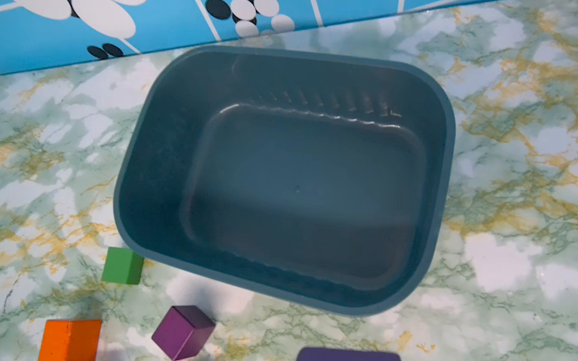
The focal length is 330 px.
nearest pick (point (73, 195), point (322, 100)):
point (322, 100)
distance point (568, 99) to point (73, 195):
0.470 metres
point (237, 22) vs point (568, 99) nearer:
point (568, 99)
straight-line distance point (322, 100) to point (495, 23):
0.168 metres
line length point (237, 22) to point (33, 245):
0.301 metres
